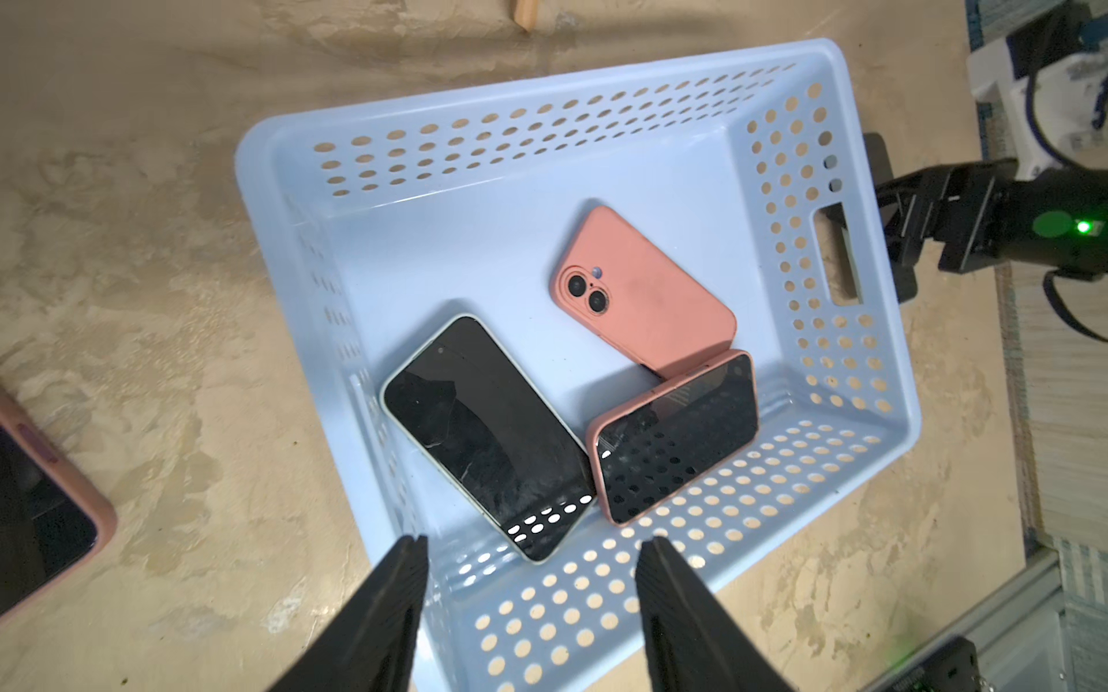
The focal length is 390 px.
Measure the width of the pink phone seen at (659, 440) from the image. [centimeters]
6.9
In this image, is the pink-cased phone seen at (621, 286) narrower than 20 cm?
Yep.
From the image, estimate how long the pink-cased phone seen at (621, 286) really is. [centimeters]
13.1
